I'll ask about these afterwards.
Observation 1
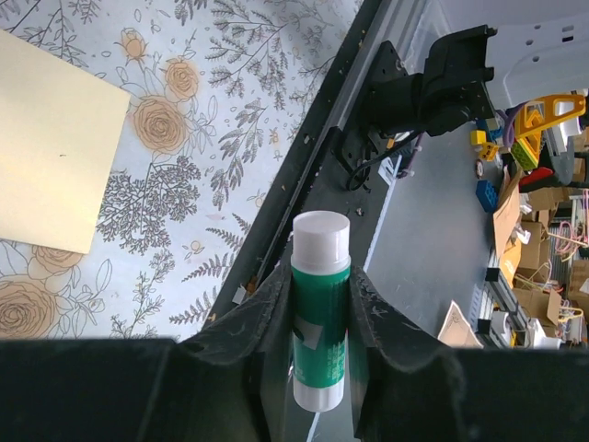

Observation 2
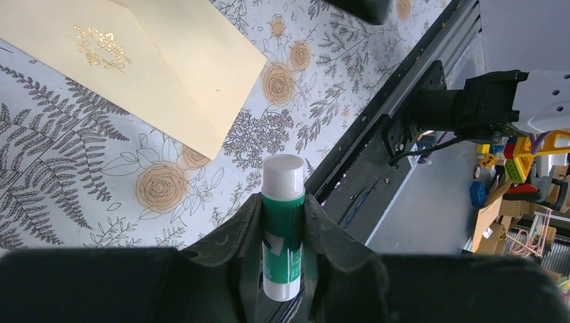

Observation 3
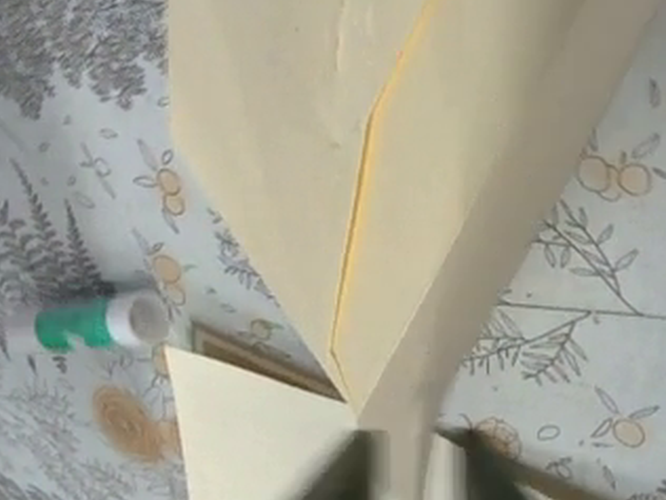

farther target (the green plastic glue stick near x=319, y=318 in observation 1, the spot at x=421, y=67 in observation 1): The spot at x=421, y=67 in observation 1.
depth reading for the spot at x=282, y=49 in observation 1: 38.2 centimetres.
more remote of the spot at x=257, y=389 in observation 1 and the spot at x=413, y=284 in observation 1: The spot at x=413, y=284 in observation 1.
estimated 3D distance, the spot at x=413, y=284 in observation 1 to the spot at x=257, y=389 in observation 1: 50.9 centimetres.
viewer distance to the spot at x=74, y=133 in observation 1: 24.9 centimetres.
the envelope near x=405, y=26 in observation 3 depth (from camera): 22.6 centimetres.
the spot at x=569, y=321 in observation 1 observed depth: 291.5 centimetres.
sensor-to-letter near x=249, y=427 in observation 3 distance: 34.8 centimetres.
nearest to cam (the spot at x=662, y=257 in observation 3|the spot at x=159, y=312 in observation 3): The spot at x=662, y=257 in observation 3.
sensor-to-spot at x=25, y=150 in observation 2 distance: 17.4 centimetres.
